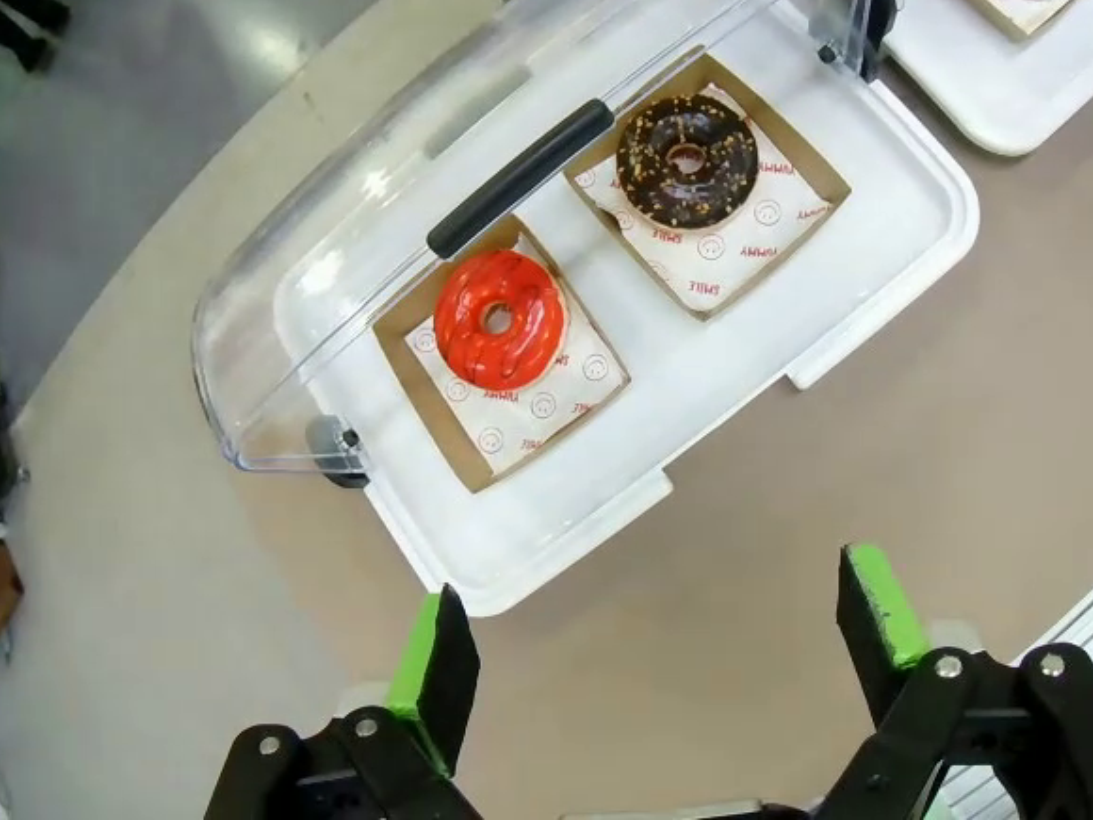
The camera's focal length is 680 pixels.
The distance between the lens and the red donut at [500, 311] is 46 centimetres.
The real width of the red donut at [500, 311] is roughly 9 centimetres.
